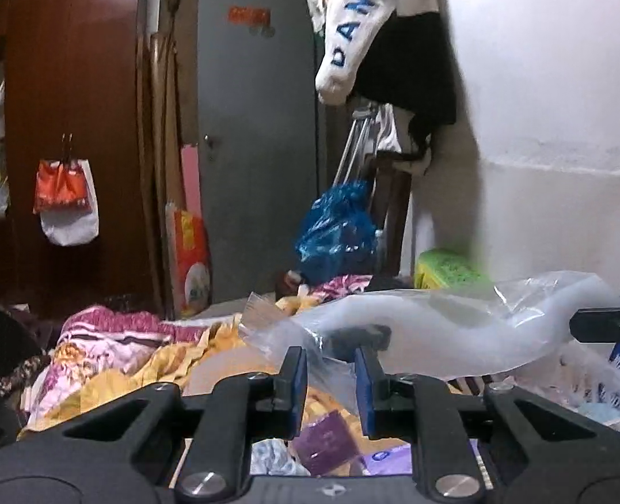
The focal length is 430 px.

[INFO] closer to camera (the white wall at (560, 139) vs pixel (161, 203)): white wall at (560, 139)
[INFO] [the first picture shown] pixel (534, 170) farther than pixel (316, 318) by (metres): 0.8
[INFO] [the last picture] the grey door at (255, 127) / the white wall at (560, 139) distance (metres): 1.9
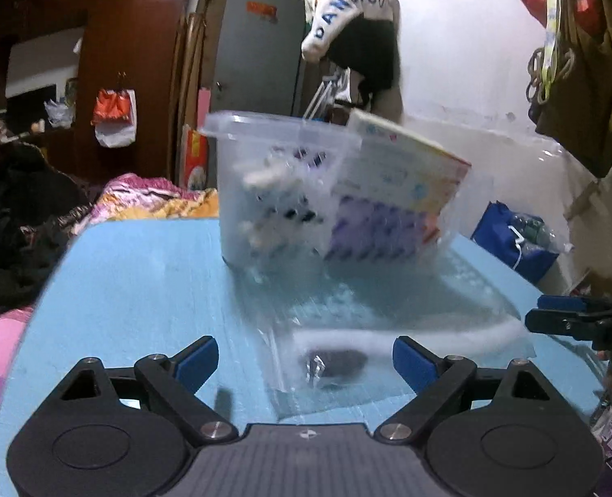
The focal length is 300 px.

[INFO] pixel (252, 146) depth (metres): 0.2
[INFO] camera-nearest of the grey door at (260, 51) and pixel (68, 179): pixel (68, 179)
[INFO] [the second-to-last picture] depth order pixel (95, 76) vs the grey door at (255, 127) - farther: grey door at (255, 127)
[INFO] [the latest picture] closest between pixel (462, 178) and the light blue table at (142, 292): light blue table at (142, 292)
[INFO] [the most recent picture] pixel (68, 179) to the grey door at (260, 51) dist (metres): 2.0
